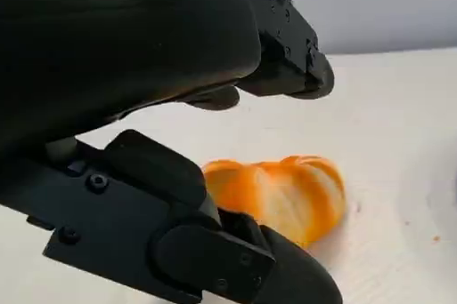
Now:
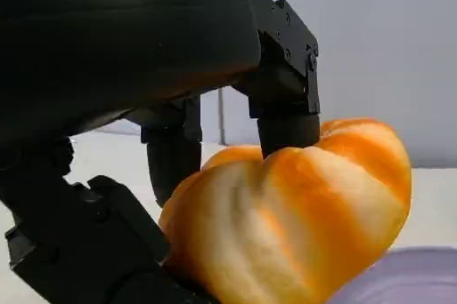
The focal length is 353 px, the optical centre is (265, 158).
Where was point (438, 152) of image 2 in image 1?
out of view
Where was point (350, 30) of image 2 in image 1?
out of view
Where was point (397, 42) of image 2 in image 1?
out of view
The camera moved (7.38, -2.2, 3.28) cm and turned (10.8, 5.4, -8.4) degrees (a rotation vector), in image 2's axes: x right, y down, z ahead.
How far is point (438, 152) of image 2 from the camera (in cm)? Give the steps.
Match in image 1: out of view, so can't triangulate
Depth by eye ≈ 41.5 cm
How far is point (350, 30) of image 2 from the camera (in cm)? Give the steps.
Match in image 1: out of view, so can't triangulate
Depth by eye ≈ 38.0 cm
